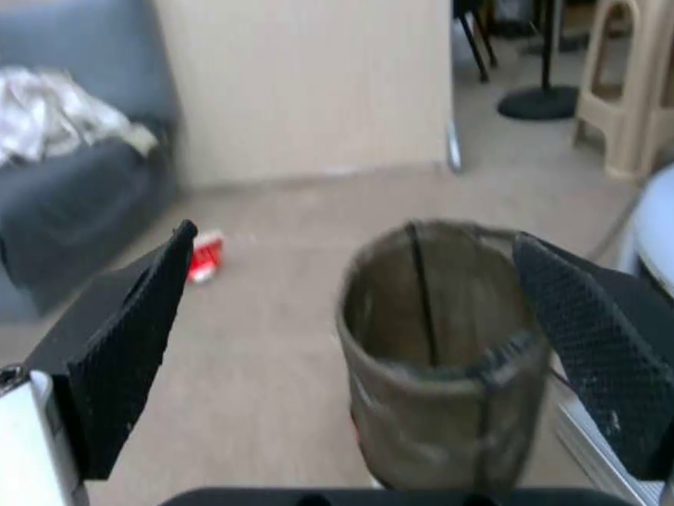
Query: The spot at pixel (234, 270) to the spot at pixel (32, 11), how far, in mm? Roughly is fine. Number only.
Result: 1061
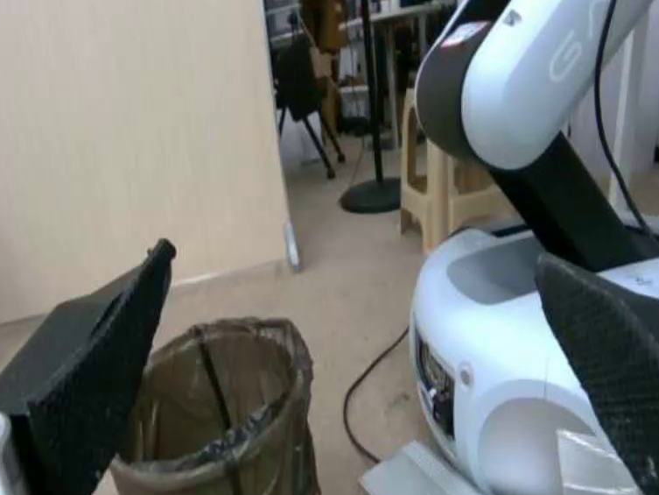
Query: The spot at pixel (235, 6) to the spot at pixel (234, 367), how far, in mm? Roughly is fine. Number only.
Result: 1090
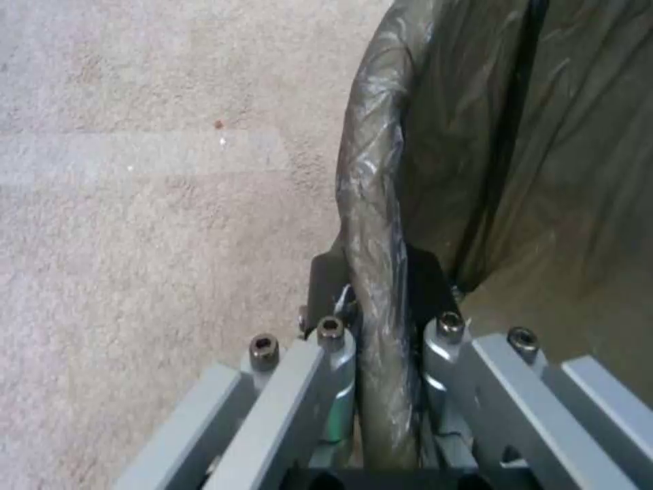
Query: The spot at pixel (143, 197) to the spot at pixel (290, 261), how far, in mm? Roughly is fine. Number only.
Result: 124
